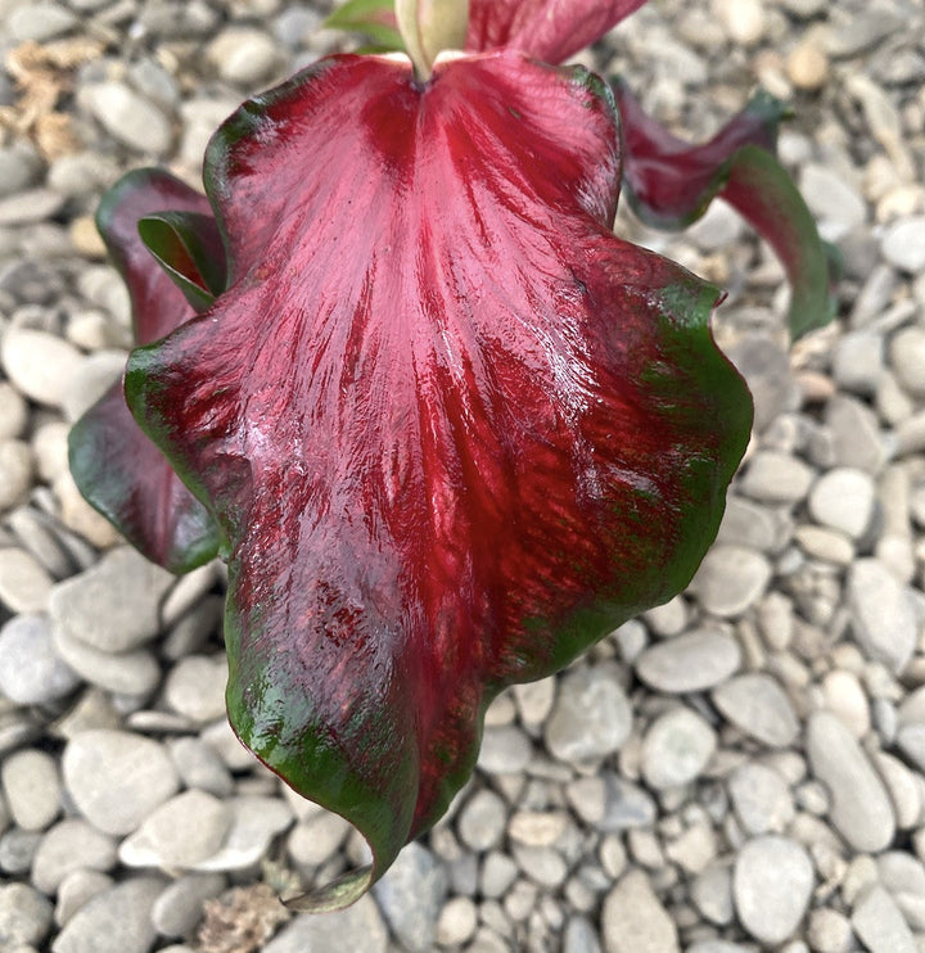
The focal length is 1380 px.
Q: Can the hand, opened 69 millimeters, get around the large red leaf @ column 434, row 418?
A: No.
Q: Quick check: how far is the smooth round stone @ column 849, row 784 from the smaller red leaf @ column 111, row 424? No need to be exact.
A: 224 millimeters.
Q: Need the farther of the smooth round stone @ column 849, row 784 and the large red leaf @ column 434, row 418 from the camera.
A: The smooth round stone.
Q: Please tell me how long the smooth round stone @ column 849, row 784 is. No need to be exact.
A: 43 millimeters.
Q: Range to the smaller red leaf @ column 111, row 424? No need to be exact.
A: 353 millimeters.
